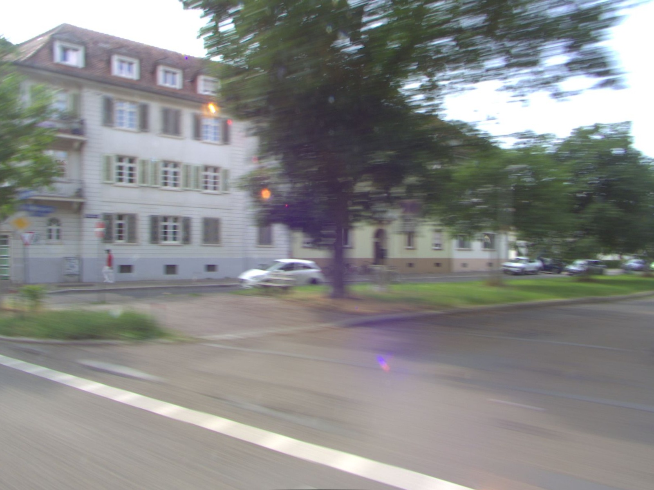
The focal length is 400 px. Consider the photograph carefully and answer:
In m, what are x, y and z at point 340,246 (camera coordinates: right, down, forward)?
(0.40, 0.04, 12.25)

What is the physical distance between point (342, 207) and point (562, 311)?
704 cm

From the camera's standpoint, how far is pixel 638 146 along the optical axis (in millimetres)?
22509

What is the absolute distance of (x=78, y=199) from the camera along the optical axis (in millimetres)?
21553

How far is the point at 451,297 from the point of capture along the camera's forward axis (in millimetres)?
13737

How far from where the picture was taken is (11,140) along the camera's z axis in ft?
32.1

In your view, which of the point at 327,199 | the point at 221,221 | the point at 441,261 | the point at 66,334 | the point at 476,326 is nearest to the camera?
the point at 66,334

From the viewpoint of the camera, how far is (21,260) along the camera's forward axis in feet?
69.1

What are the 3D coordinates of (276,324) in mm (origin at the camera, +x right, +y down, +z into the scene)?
(-1178, 1786, 9256)

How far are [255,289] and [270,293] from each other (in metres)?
1.63

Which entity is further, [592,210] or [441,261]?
[441,261]

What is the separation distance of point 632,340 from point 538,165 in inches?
522

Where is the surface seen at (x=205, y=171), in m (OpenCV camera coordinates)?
(-8.01, -4.68, 26.31)

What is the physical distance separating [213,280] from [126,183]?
755 cm

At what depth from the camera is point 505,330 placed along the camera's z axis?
8556mm

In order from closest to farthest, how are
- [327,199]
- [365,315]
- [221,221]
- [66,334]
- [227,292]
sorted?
1. [66,334]
2. [365,315]
3. [327,199]
4. [227,292]
5. [221,221]

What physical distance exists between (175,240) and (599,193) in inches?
990

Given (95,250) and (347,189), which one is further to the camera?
(95,250)

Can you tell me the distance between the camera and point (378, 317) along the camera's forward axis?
10121 millimetres

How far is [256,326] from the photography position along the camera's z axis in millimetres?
9104

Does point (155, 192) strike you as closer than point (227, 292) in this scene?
No

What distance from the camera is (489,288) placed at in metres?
17.8

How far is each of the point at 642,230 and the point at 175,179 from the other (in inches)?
1195
